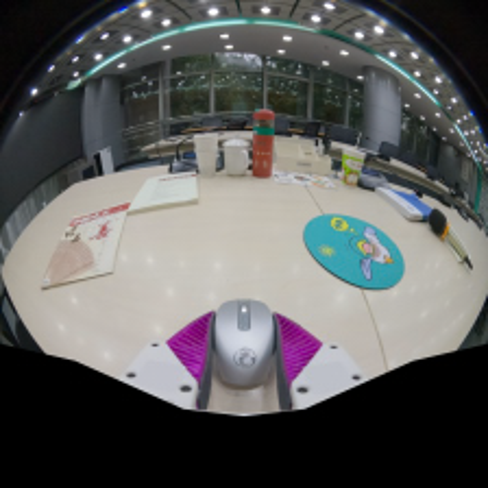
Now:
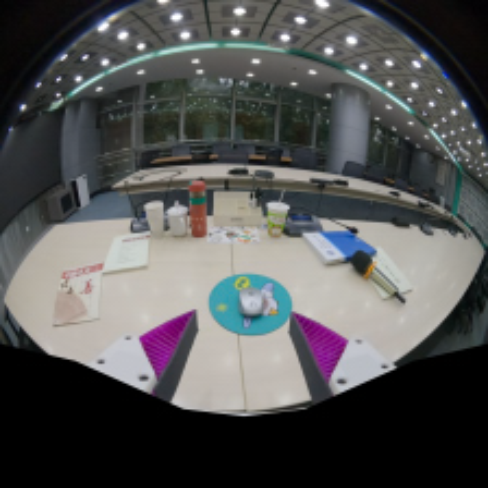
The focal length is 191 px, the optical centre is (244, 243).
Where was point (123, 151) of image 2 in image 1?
[148, 125]
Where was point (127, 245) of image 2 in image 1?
[166, 183]
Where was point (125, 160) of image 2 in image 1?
[151, 133]
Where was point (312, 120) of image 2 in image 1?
[344, 101]
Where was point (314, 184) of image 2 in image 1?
hidden
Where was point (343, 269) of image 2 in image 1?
[422, 227]
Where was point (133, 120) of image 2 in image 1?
[160, 95]
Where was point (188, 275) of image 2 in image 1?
[262, 211]
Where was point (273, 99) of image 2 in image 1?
[305, 77]
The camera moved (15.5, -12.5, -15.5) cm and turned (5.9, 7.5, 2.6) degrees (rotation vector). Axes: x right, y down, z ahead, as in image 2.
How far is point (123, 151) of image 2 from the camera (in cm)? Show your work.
Match in image 1: (148, 125)
Lens distortion: too large to triangulate
Estimated depth ~ 399.6 cm
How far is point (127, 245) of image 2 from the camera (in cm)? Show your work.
Match in image 1: (166, 183)
Lens distortion: too large to triangulate
Estimated depth ~ 66.7 cm
